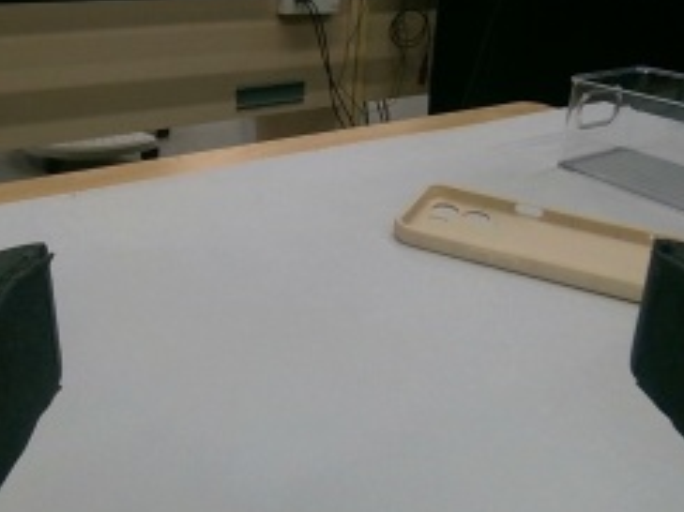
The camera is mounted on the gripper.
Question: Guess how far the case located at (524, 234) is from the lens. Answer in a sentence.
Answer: Looking through the camera, the case located at (524, 234) is about 40.4 cm away.

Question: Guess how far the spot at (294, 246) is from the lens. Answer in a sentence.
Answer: Looking through the camera, the spot at (294, 246) is about 37.1 cm away.

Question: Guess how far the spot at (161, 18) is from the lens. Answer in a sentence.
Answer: Looking through the camera, the spot at (161, 18) is about 139.5 cm away.

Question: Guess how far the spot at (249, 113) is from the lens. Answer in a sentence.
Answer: Looking through the camera, the spot at (249, 113) is about 164.8 cm away.

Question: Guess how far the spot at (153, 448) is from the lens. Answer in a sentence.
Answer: Looking through the camera, the spot at (153, 448) is about 22.2 cm away.

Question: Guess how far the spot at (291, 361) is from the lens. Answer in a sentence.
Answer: Looking through the camera, the spot at (291, 361) is about 27.3 cm away.

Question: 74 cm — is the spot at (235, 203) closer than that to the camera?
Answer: yes

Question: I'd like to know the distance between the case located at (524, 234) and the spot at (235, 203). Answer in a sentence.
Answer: The vector from the case located at (524, 234) to the spot at (235, 203) has a length of 19.3 cm.

